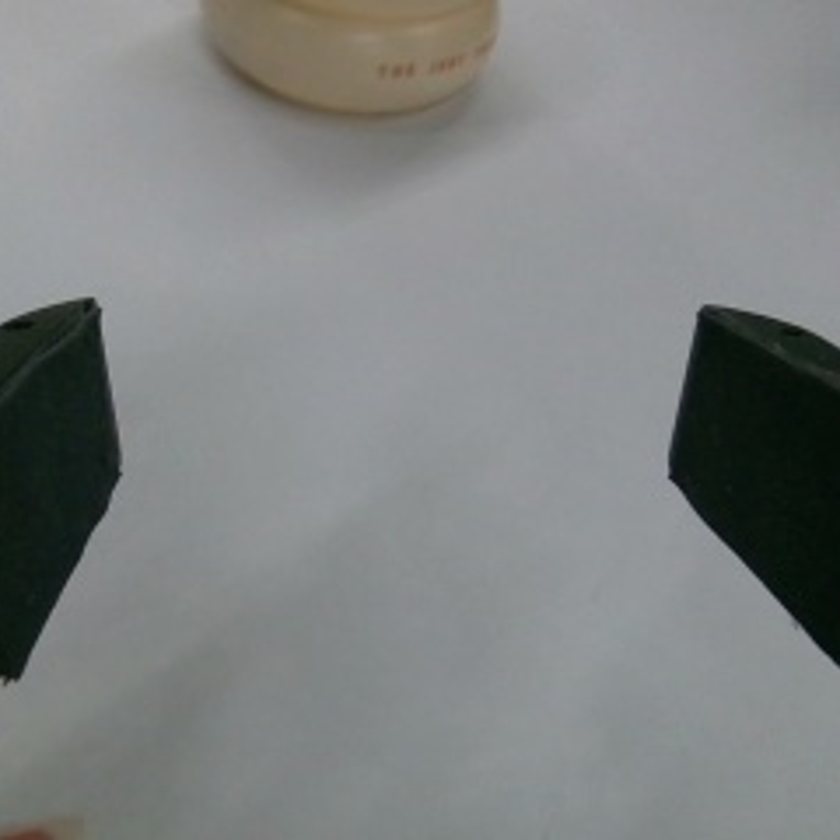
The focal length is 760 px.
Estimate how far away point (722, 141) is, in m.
0.276
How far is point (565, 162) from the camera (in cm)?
25.4
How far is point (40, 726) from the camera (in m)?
0.133
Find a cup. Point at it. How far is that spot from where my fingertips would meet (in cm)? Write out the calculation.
Where the fingertips would meet: pixel (387, 387), depth ≈ 10.8 cm
Cup: pixel (351, 50), depth ≈ 22.6 cm
Forward = object depth - fingertip depth = 22.6 - 10.8 = 11.8 cm
Right of the fingertips ≈ -0.5 cm
Down from the fingertips ≈ -10.6 cm
Straight-line distance = sqrt(forward^2 + right^2 + down^2) = sqrt(11.8^2 + (-0.5)^2 + (-10.6)^2) = 15.9 cm
